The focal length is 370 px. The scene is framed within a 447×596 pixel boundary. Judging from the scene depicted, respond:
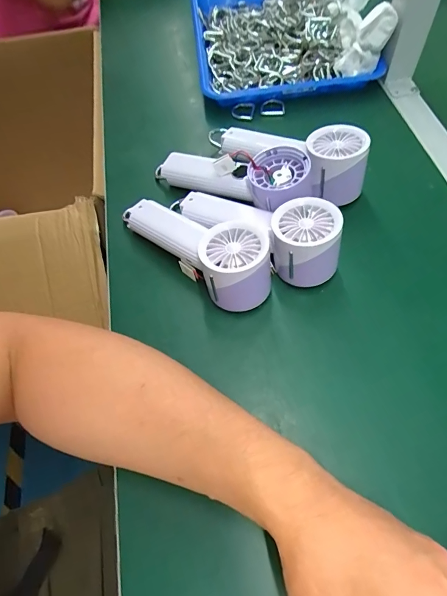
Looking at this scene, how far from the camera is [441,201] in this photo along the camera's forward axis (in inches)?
16.39

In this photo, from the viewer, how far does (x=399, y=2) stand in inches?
17.52

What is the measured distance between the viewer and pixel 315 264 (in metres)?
0.340

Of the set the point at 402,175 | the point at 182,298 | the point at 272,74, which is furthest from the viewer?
the point at 272,74

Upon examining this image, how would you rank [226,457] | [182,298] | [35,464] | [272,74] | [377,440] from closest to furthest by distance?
[226,457] → [377,440] → [182,298] → [272,74] → [35,464]

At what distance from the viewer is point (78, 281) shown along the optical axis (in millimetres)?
473

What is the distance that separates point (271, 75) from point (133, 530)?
554 mm

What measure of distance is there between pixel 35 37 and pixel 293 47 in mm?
447

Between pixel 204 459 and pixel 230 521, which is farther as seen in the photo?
pixel 230 521

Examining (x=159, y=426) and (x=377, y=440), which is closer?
(x=159, y=426)

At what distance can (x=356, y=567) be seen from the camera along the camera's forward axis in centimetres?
19.3

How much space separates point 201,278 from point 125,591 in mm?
259

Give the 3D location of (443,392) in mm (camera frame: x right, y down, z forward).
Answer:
(185, 80, 315)

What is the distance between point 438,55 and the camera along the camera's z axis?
488 millimetres

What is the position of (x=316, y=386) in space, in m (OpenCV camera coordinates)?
(0.082, 0.078, 0.331)

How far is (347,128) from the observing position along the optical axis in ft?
1.284

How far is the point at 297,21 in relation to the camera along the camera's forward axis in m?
0.554

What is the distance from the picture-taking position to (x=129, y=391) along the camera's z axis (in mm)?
265

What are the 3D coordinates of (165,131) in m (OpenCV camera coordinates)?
(-0.080, -0.231, 0.521)

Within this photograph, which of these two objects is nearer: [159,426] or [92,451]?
[159,426]

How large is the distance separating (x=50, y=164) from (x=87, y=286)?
77.2 centimetres

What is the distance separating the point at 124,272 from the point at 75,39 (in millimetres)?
508

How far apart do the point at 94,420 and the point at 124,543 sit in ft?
0.321
